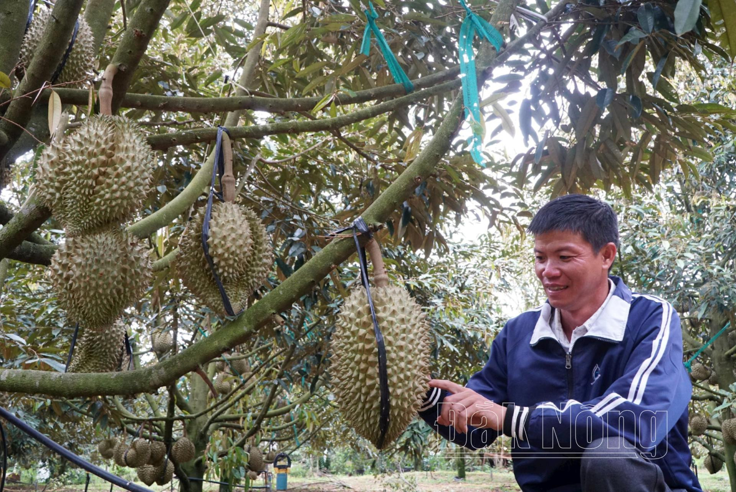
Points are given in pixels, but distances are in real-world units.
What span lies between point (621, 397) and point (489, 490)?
9249 mm

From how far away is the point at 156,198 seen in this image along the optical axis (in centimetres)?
279

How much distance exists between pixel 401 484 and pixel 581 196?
24.5ft

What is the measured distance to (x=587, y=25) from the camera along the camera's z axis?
182 centimetres

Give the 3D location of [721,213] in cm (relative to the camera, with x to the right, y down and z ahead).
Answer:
(305, -28, 495)

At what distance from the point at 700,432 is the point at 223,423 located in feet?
14.9

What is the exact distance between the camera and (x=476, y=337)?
4766mm

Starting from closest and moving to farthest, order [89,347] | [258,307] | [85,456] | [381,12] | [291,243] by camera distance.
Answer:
[258,307] < [89,347] < [381,12] < [291,243] < [85,456]

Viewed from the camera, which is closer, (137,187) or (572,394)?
(137,187)

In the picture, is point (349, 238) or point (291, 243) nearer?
point (349, 238)

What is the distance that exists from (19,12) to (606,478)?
1768mm

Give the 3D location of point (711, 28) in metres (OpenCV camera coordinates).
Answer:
(1.02, -0.65, 1.71)

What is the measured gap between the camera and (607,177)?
7.62ft

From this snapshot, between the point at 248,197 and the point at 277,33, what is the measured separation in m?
0.72

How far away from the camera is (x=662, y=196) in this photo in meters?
6.04

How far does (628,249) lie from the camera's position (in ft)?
16.5

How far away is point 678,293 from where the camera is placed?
4938mm

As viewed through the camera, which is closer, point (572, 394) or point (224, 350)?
point (224, 350)

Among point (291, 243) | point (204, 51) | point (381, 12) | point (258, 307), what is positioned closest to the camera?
point (258, 307)

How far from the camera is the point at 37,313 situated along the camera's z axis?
162 inches

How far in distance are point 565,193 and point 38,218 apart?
193cm

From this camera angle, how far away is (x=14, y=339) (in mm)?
2008

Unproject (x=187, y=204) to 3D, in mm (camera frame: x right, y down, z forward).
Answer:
(-499, -115, 1582)
